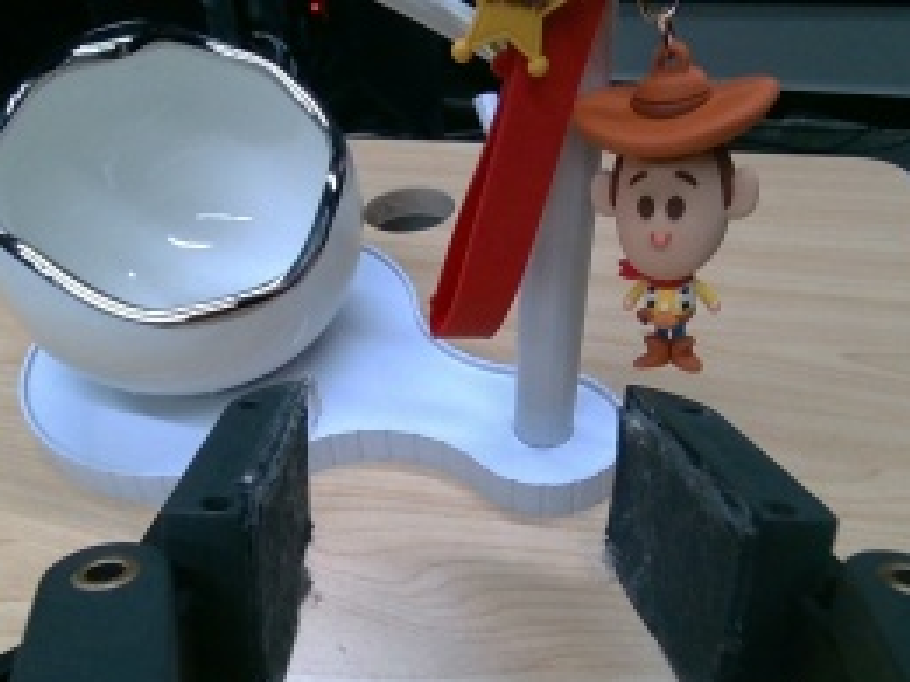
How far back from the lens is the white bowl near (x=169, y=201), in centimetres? approximately 31.9 centimetres
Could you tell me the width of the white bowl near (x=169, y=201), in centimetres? approximately 12.8 centimetres
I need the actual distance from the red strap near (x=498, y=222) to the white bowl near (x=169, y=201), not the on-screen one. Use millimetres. approximately 189 millimetres
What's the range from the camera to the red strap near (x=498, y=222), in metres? approximately 0.180 metres
